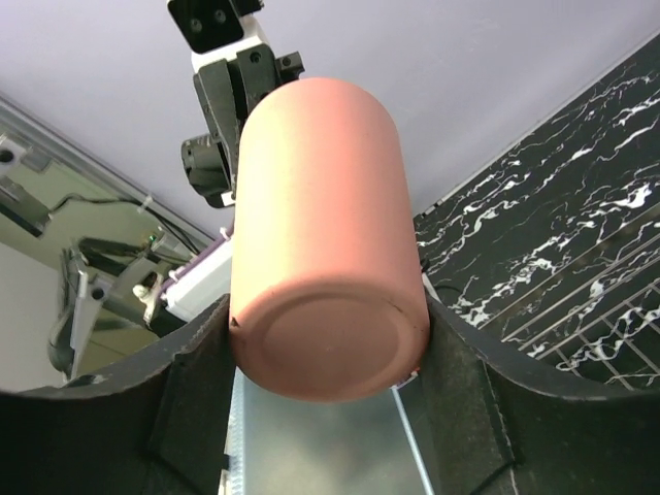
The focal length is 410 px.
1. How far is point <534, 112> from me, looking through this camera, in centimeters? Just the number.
72.2
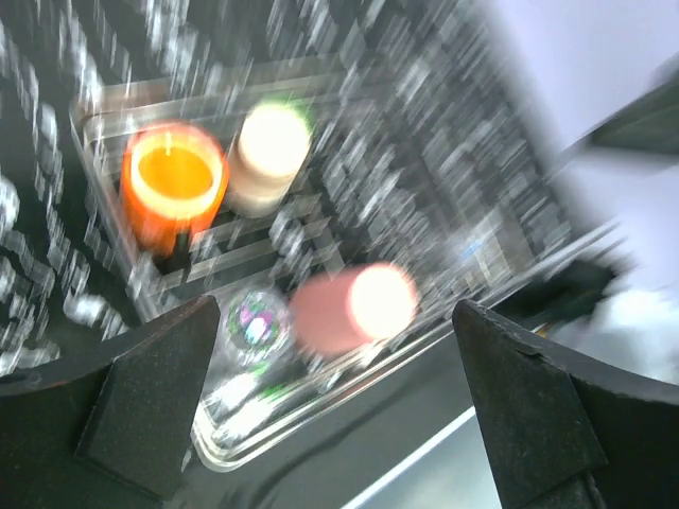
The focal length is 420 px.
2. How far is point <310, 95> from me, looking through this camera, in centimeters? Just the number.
57.8
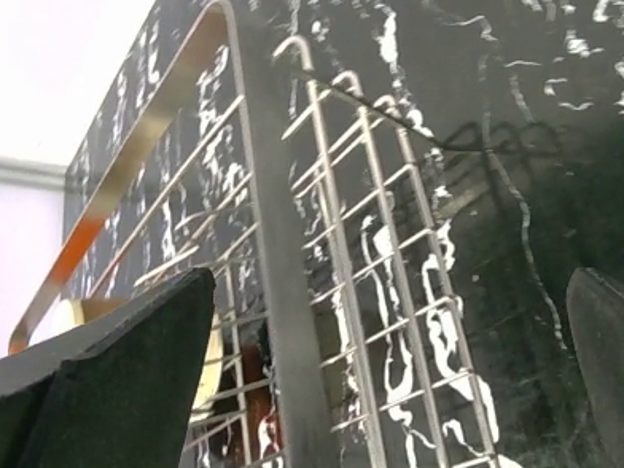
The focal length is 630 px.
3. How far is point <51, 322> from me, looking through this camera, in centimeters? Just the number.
38.4
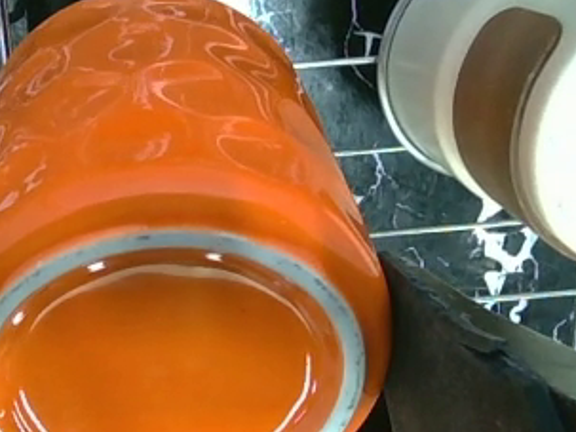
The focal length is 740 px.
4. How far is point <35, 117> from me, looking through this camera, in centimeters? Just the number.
12.9
